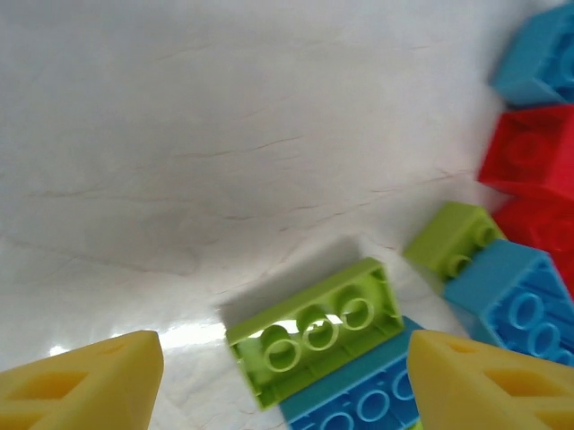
**Question:** Determine the distance from the blue brick located at <359, 408> to the lime green brick located at <314, 327>. Reply in plain English.
**Answer:** Roughly 1.3 in in a straight line.

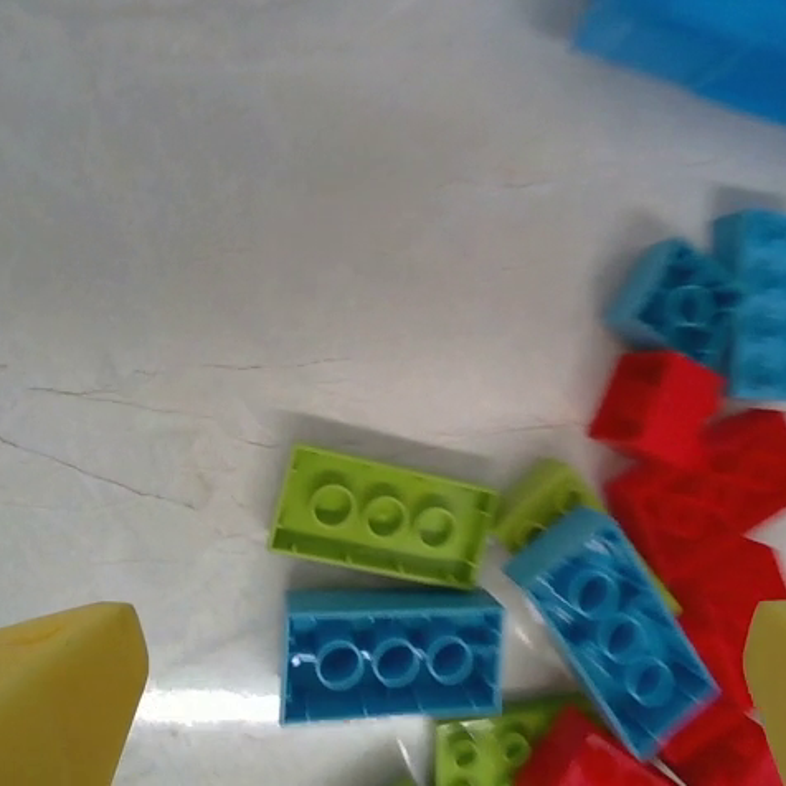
**Question:** Determine the distance from the red bricks located at <697, 473> to the lime brick located at <385, 519>. Reply in plain English.
**Answer:** Roughly 4.0 in in a straight line.

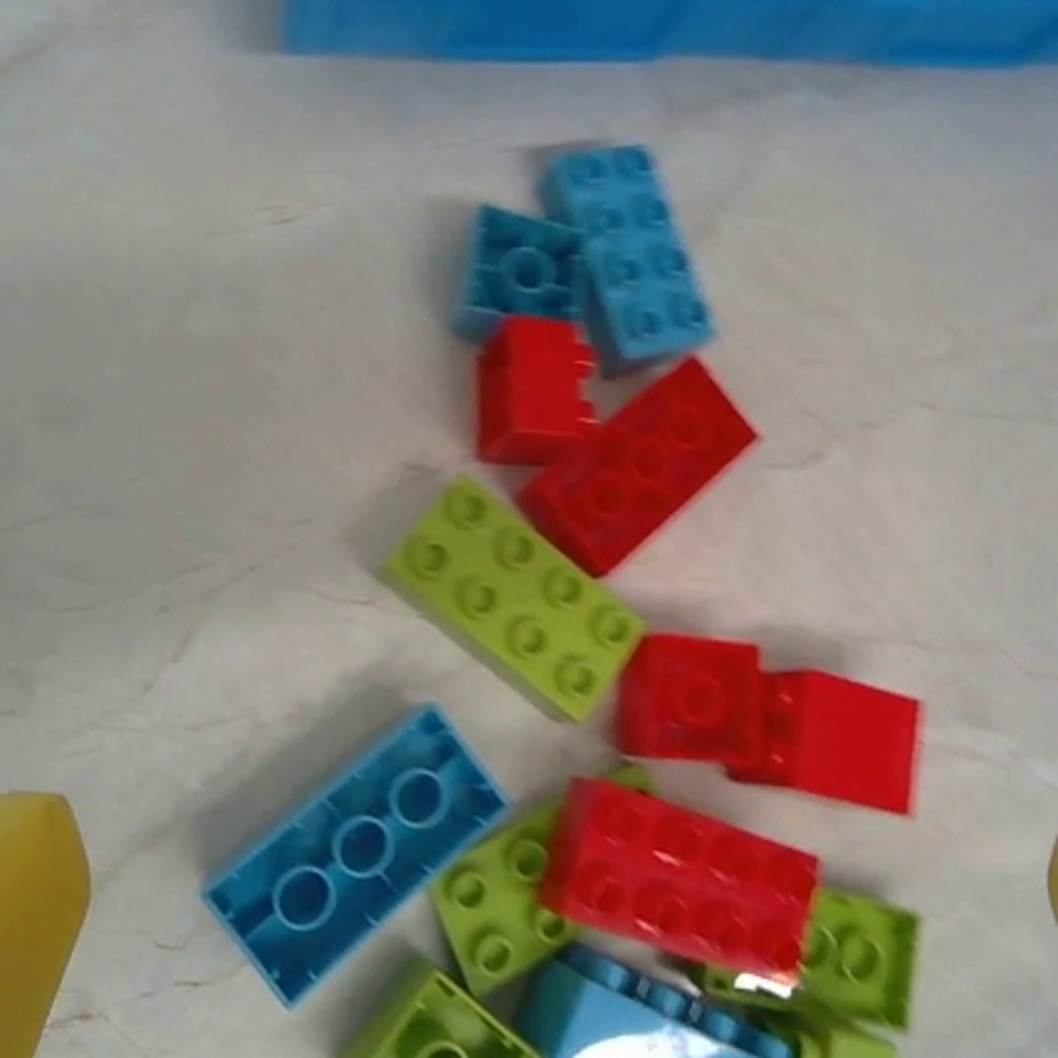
**Question:** Determine the distance from the lime lego located at <512, 596> to the red lego located at <681, 878>. Reply in plain English.
**Answer:** Roughly 3.1 in in a straight line.

